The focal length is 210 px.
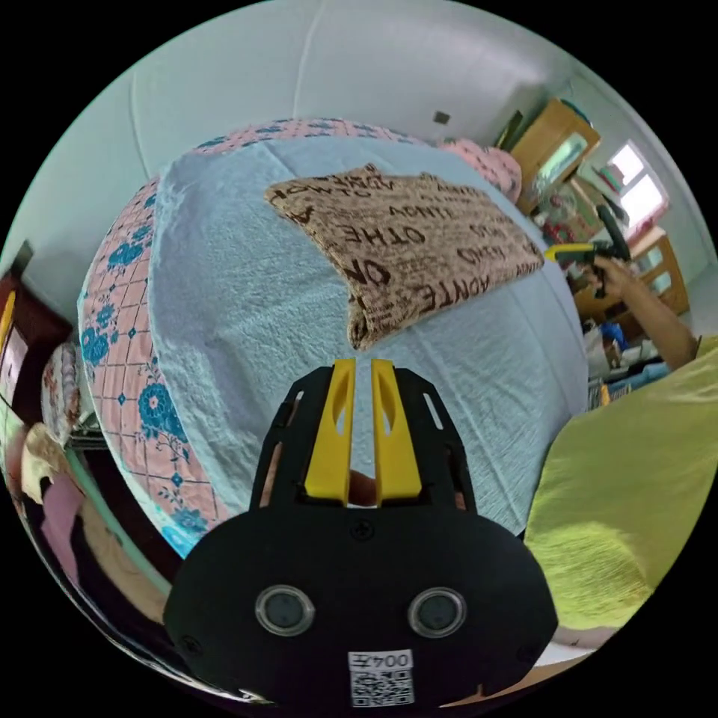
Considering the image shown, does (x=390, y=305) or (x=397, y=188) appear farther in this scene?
(x=397, y=188)

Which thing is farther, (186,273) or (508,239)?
(508,239)

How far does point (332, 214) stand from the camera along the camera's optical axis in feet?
0.94

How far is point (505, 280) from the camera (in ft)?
1.37

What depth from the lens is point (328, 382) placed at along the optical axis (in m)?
0.10

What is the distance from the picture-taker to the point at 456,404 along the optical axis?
312mm

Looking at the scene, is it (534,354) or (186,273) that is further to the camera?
(534,354)

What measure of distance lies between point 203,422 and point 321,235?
283 millimetres

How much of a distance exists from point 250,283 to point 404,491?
0.32 m

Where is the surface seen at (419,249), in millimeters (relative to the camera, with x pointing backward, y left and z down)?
(-326, -99, -201)

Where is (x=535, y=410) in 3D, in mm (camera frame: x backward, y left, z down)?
(-367, -381, 96)

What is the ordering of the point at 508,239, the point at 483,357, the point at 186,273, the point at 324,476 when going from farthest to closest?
the point at 508,239
the point at 483,357
the point at 186,273
the point at 324,476

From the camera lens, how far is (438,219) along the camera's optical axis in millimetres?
391

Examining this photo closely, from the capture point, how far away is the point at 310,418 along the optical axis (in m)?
0.08

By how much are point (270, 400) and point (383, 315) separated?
0.568 ft

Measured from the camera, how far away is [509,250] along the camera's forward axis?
1.475ft

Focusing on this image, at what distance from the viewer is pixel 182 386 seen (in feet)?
0.64

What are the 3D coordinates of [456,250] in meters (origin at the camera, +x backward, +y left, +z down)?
(-0.363, -0.189, -0.229)

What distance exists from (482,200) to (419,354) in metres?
0.67

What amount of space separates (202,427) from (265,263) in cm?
24.8

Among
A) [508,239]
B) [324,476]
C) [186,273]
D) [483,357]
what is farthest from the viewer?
[508,239]

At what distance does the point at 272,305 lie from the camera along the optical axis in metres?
0.27

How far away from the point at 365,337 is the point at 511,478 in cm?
37.5
